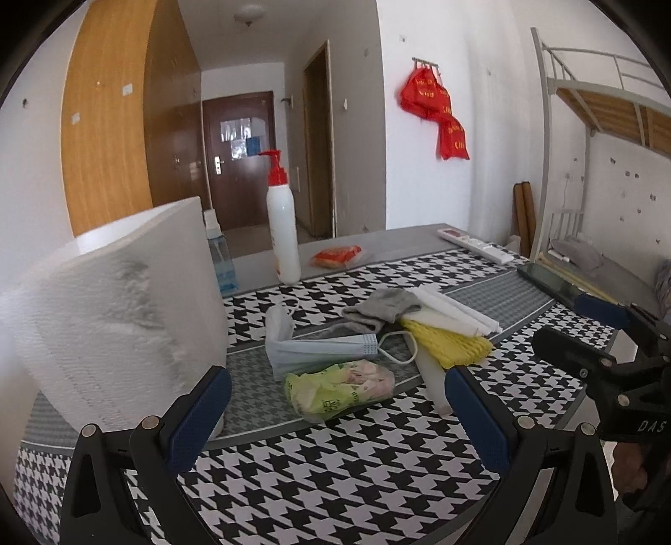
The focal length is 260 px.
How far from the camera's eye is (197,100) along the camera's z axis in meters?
2.24

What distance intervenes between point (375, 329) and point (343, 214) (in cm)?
189.5

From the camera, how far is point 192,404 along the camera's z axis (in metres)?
0.07

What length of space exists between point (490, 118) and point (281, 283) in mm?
1994

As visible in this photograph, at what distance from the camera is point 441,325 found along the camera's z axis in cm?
24.4

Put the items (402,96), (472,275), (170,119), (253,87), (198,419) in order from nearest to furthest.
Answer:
1. (198,419)
2. (472,275)
3. (402,96)
4. (170,119)
5. (253,87)

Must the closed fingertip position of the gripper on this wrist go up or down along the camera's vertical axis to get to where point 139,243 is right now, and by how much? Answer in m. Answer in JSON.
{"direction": "up", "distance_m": 0.059}

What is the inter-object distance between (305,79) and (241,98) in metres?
1.32

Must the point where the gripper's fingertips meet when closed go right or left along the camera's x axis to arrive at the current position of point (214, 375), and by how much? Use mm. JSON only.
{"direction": "left", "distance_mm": 50}

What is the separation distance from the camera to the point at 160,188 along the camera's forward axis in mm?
1145

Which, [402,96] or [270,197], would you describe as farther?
[402,96]

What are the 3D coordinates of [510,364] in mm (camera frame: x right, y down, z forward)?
(180, 76, 218)

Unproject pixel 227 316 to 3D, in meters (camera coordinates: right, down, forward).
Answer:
(-0.146, 0.033, 0.321)

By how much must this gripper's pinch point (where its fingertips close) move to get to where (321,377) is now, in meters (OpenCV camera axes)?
(-0.012, 0.031, 0.059)

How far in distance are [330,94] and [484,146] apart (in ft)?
4.14

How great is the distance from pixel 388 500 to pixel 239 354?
204 millimetres

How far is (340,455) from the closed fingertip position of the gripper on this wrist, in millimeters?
89

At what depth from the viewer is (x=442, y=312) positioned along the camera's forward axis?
0.910ft

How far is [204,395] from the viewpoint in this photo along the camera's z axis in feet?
0.27

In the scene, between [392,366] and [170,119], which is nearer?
[392,366]

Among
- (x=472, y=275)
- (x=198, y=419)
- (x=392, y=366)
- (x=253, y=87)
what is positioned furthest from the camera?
(x=253, y=87)

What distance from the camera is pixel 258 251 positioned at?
105.28 inches

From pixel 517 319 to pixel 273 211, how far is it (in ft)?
1.19

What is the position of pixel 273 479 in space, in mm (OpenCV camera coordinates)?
(-45, 132, 142)

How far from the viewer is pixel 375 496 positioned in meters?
0.13

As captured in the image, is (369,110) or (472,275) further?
(369,110)

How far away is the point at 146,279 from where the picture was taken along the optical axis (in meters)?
0.10
